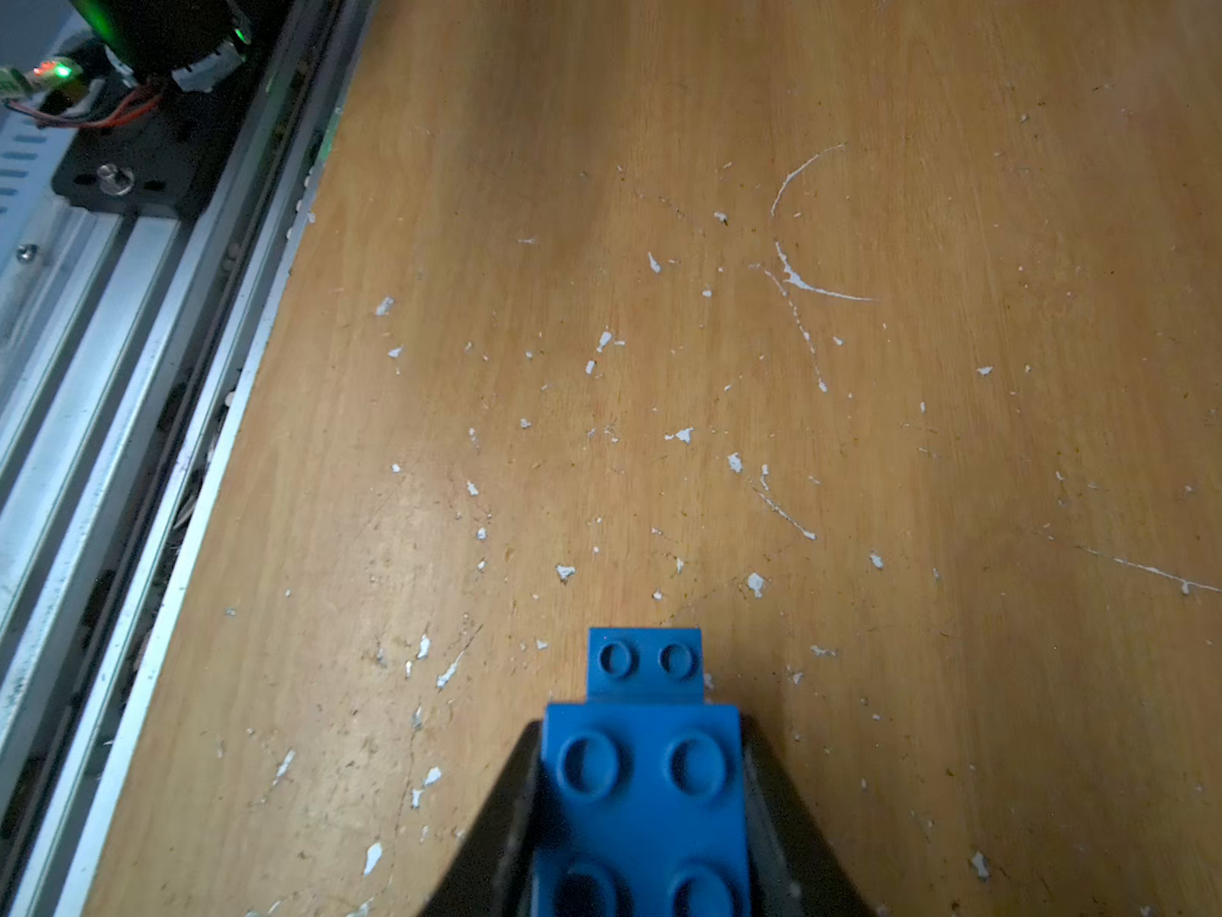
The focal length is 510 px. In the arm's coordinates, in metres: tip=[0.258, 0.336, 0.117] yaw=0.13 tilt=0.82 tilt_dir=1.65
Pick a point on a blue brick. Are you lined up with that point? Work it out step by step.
Blue brick: at (642, 660)
Going straight down, the gripper lands at: (627, 747)
Error right in the picture ≈ 0.006 m
Error up in the picture ≈ 0.014 m
Picture right, in the arm's axes = (cos(yaw), sin(yaw)) = (cos(0.13), sin(0.13)) = (0.992, 0.130)
Picture up, in the arm's axes = (-sin(yaw), cos(yaw)) = (-0.130, 0.992)
Move = error right * picture right + error up * picture up = 0.006 * (0.992, 0.130) + 0.014 * (-0.130, 0.992) = (0.004, 0.015) m
New position = tip + move = (0.258, 0.336) + (0.004, 0.015) = (0.262, 0.351) m
Length of the move = sqrt(0.004^2 + 0.015^2) = 0.016 m
Lined up (within 0.02 m)? 0.016 < 0.02, so yes
